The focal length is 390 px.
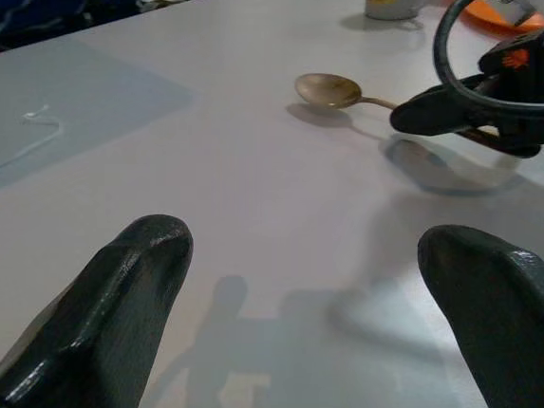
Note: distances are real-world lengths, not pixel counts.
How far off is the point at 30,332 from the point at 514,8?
24.1cm

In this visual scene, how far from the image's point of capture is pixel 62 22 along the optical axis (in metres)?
0.672

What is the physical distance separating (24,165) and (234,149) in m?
0.162

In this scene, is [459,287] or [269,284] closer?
[459,287]

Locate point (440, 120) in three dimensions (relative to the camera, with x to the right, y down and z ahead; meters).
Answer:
(0.108, -0.054, 0.245)

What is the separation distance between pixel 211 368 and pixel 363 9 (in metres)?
0.549

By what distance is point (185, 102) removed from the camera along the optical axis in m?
0.358

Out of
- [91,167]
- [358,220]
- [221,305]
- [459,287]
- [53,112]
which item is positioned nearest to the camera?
[459,287]

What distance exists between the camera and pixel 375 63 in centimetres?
39.6

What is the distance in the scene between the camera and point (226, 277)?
197 mm

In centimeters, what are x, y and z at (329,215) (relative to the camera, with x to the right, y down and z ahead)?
(3.4, 0.7, 22.8)

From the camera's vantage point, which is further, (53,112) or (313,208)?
(53,112)

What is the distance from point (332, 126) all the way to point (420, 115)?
0.071 metres

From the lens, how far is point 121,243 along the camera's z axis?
0.250ft

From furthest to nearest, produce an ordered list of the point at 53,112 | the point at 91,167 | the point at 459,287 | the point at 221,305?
the point at 53,112, the point at 91,167, the point at 221,305, the point at 459,287

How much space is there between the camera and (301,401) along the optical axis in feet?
0.488

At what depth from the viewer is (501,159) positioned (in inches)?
10.16

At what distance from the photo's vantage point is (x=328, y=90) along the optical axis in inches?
12.64

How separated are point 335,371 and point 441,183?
0.146 meters

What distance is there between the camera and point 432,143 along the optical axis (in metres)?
0.278

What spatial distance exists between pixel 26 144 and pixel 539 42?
36.6cm

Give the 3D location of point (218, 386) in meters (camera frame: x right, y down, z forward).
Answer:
(-0.021, 0.074, 0.155)

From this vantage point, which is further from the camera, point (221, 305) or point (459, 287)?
point (221, 305)
